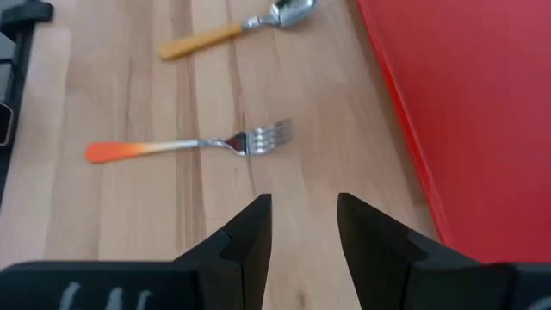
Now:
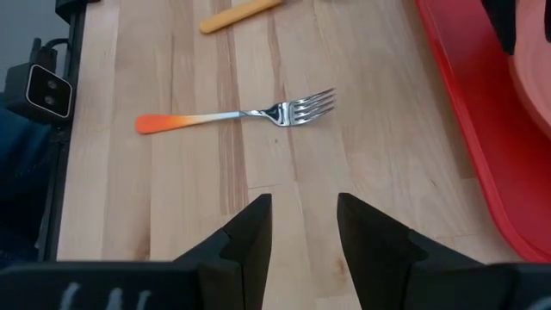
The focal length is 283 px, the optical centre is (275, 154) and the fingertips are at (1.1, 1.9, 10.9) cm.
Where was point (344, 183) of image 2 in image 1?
[304, 213]
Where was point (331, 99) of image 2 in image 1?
[291, 129]
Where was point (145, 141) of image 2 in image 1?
[95, 171]
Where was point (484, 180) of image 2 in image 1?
[433, 208]
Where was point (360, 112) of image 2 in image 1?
[318, 141]
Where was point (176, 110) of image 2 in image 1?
[131, 138]
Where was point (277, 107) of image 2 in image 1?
[236, 137]
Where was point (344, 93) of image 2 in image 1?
[303, 122]
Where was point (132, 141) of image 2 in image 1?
[81, 171]
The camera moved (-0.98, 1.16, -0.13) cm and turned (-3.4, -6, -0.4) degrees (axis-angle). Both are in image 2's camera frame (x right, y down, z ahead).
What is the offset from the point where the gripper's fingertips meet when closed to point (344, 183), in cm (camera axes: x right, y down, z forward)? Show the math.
Same point in image 1: (304, 213)
Lens distortion: small
Corrected for the turn = (304, 213) rotated by (3.4, 6, 0.4) degrees = (334, 197)
Disparity in y = 197 - 183 = 14 px
Pixels from centre = 197 - 154 = 43 px
Depth = (focal length * move down - pixels from centre * move ahead) / disparity = (283 * 1.16 - 43 * (-0.13)) / 14 = (328.28 - (-5.59)) / 14 = 333.87 / 14 = 23.8 cm
Right of the camera = (x - centre x) * depth / focal length = (344 - 275) * 23.8 / 283 = 5.8 cm
Down from the camera = (y - centre y) * depth / focal length = (183 - 154) * 23.8 / 283 = 2.4 cm
Offset = (right, down, depth) - fingertips = (5.8, 2.4, 23.8) - (1.1, 1.9, 10.9) = (4.7, 0.5, 12.9) cm
Between the fingers? no
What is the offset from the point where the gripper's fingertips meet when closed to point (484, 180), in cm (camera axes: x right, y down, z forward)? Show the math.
Same point in image 1: (433, 208)
Lens distortion: small
Corrected for the turn = (433, 208) rotated by (3.4, 6, 0.4) degrees = (472, 195)
Disparity in y = 195 - 180 = 15 px
Pixels from centre = 195 - 154 = 41 px
Depth = (focal length * move down - pixels from centre * move ahead) / disparity = (283 * 1.16 - 41 * (-0.13)) / 15 = (328.28 - (-5.33)) / 15 = 333.61 / 15 = 22.2 cm
Right of the camera ≈ 16.6 cm
Down from the camera ≈ 2.0 cm
Offset = (right, down, depth) - fingertips = (16.6, 2.0, 22.2) - (1.1, 1.9, 10.9) = (15.5, 0.1, 11.3) cm
Between the fingers? no
